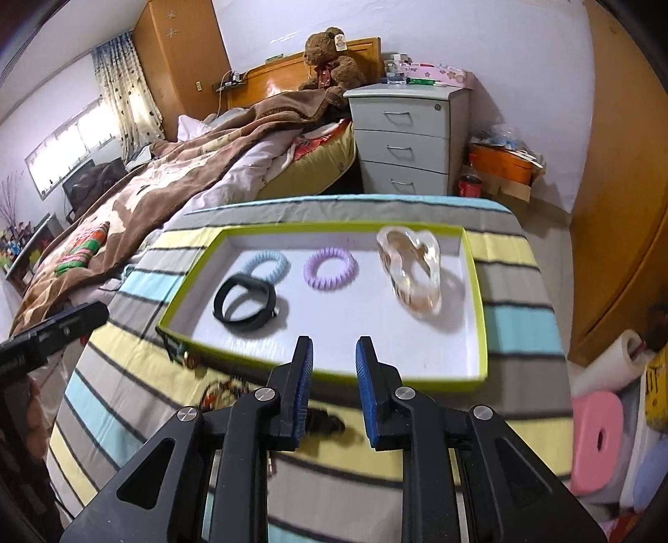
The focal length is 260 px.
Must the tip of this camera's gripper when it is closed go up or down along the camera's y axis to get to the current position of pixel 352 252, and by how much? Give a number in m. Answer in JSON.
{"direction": "up", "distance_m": 0.066}

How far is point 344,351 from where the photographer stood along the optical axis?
0.195 meters

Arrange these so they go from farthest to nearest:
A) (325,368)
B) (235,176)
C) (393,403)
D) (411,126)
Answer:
(411,126), (235,176), (325,368), (393,403)

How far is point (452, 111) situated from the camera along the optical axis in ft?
2.183

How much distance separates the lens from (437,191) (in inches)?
34.80

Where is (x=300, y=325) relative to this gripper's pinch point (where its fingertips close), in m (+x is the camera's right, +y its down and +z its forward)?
(-0.028, 0.002, 0.089)

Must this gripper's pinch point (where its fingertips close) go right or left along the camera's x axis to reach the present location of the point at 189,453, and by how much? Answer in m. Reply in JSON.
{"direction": "left", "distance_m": 0.039}

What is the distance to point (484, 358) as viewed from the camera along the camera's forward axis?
13.7 centimetres

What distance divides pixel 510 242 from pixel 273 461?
0.312 m

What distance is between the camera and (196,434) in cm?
5.7

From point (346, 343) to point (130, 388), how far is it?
0.787 feet

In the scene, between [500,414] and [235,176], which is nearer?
[500,414]

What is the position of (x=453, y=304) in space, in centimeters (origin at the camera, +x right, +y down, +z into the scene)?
(10.5, 2.1, 20.5)

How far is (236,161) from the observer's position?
71.4 centimetres

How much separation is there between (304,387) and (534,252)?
113.9cm

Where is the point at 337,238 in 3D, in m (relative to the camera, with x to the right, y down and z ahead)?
(0.006, -0.044, 0.268)

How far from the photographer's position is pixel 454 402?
0.151 metres

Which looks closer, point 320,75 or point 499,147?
point 499,147

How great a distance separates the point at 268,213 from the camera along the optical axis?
36.2cm

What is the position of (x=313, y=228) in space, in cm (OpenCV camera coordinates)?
(-1.9, -5.5, 26.7)

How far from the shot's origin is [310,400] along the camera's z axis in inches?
6.84

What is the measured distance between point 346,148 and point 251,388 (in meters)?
0.974

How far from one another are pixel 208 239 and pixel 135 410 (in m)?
0.257

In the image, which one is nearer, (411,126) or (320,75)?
(411,126)

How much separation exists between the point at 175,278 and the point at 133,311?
8.4cm

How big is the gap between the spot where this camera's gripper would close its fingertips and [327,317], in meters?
0.091

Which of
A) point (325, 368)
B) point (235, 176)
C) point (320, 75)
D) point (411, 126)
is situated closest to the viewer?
point (325, 368)
